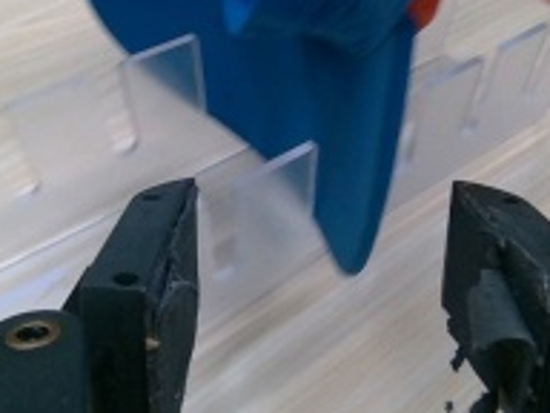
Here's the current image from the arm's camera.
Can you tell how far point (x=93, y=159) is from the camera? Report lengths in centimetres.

22.3 cm

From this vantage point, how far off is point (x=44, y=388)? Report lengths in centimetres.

6.2 cm

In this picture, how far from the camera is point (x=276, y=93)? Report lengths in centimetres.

20.5 cm

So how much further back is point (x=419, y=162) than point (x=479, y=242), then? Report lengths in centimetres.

15.1 cm

